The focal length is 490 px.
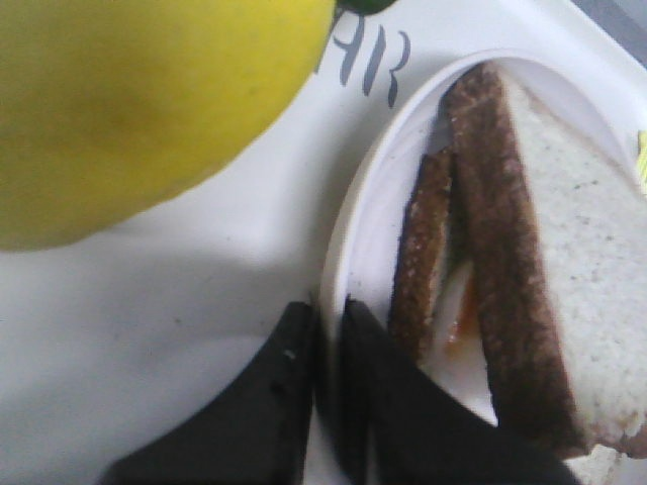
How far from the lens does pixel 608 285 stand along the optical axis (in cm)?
15.2

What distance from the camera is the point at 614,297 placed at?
0.15m

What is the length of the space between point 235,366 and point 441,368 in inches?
2.33

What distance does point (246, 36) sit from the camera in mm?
73

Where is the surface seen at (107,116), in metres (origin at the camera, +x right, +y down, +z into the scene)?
(-0.029, -0.014, 0.067)

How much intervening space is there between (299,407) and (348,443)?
2.5 centimetres

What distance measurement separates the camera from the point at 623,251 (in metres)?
0.17

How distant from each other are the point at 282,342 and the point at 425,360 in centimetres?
5.9

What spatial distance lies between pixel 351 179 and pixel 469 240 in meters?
0.04

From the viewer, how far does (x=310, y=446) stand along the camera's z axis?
0.12 meters

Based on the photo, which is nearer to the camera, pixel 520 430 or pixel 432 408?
pixel 432 408

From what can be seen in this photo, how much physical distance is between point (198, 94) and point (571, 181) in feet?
0.42

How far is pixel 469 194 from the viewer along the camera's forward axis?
0.15 m

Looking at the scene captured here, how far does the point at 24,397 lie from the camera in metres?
0.10

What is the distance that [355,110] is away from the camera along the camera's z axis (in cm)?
17.1

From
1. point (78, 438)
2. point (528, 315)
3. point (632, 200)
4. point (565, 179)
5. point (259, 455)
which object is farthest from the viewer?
point (632, 200)

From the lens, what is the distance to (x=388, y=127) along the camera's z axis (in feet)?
0.47

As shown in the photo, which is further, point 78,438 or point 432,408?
point 78,438

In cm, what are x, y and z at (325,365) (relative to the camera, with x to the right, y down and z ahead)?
(0.0, 3.4, 11.6)

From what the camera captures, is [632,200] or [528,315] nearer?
[528,315]

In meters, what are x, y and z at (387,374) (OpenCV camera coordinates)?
(0.011, 0.026, 0.085)

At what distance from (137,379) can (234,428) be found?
5.4cm

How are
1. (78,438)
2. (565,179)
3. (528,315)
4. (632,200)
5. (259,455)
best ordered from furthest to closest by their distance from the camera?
(632,200)
(565,179)
(528,315)
(78,438)
(259,455)
